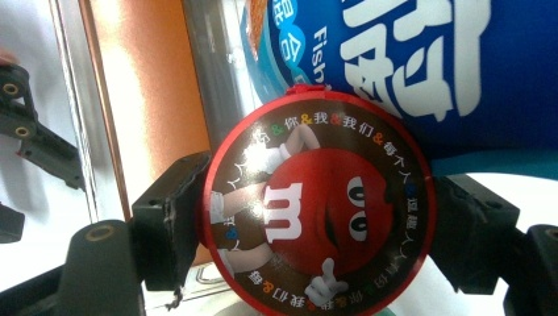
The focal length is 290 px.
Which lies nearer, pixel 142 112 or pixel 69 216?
pixel 142 112

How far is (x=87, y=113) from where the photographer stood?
0.625 ft

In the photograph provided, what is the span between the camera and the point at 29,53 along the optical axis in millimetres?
186

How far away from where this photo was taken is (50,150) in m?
0.15

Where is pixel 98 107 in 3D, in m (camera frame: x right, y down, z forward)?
(-0.121, -0.035, 0.191)

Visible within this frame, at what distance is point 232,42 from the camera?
203 mm

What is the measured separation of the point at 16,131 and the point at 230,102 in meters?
0.12

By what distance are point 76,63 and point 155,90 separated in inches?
3.76

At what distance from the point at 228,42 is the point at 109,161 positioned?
0.12m

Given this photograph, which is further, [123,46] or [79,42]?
[79,42]

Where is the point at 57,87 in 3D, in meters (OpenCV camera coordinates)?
(-0.146, -0.047, 0.188)

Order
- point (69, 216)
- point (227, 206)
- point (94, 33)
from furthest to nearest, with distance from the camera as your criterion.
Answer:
point (69, 216)
point (94, 33)
point (227, 206)

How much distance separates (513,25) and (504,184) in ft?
0.80

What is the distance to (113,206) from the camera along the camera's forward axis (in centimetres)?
19.2

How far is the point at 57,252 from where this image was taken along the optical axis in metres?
0.19

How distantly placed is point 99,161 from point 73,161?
0.03 meters

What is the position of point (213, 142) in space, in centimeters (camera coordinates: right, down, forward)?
(-4.5, -1.1, 20.3)

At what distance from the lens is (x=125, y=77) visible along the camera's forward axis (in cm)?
13.6

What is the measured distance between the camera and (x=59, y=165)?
156 millimetres

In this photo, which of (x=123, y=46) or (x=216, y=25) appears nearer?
(x=123, y=46)

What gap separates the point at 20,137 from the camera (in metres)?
0.14

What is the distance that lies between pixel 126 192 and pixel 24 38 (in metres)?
0.14

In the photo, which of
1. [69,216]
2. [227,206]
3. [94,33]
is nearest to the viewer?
[227,206]
